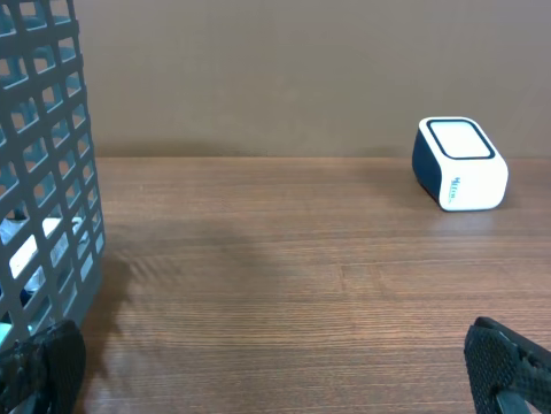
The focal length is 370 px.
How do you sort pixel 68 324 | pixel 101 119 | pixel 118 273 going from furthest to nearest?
1. pixel 101 119
2. pixel 118 273
3. pixel 68 324

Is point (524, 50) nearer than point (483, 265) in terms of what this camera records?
No

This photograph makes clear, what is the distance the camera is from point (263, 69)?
55.9 cm

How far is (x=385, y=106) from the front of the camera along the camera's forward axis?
591 millimetres

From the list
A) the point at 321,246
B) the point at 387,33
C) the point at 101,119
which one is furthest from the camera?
the point at 101,119

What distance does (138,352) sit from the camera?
29.4cm

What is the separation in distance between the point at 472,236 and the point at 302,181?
0.772ft

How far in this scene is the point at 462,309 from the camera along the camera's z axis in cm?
33.4

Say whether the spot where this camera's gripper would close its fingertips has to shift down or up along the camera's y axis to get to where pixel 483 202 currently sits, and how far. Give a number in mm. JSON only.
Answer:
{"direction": "up", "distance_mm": 39}

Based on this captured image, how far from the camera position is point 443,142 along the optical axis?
1.585 feet

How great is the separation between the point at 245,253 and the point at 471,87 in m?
0.448

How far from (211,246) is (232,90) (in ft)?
0.908

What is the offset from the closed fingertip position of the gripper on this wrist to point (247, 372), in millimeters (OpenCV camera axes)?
(-21, 90, 184)

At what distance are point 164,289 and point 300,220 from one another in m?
0.183

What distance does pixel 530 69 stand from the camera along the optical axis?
56.1 cm

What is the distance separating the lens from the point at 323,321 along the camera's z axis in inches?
12.65

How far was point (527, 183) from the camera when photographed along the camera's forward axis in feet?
1.797

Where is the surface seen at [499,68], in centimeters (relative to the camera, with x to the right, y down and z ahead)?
(34.2, -21.1, 56.1)

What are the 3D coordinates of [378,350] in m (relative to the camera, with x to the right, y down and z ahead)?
(0.082, 0.115, 0.297)

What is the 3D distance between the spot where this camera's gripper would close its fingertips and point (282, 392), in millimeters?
196

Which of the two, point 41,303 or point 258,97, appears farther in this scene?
point 258,97

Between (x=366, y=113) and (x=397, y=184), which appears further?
(x=366, y=113)

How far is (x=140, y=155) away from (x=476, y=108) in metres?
0.560

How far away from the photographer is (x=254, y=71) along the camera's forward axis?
0.561 m

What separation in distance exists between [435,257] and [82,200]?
348 millimetres

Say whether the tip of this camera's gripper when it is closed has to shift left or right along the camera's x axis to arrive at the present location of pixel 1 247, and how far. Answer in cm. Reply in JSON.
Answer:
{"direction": "left", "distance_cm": 14.0}

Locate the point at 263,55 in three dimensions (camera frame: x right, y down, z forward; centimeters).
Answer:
(-1.8, -22.2, 54.8)
